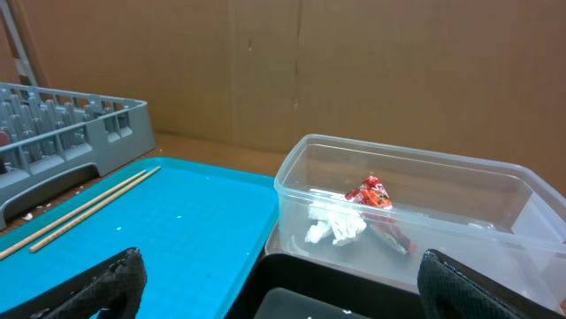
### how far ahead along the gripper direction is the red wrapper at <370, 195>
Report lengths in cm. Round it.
29 centimetres.

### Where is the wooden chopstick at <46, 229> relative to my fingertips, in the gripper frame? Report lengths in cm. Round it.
31 centimetres left; 17 centimetres down; 22 centimetres forward.

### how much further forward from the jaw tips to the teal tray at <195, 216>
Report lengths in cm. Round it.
27 centimetres.

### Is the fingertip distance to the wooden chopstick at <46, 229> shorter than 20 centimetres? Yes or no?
No.

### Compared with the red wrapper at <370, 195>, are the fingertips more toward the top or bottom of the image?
Bottom.

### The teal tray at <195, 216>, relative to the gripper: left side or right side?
Left.

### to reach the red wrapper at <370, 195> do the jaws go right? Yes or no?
Yes.

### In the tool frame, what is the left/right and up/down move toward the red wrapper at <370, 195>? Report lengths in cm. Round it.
13 centimetres right; 15 centimetres down.

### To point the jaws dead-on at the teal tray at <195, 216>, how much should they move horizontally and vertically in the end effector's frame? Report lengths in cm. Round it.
13 centimetres left; 18 centimetres down.

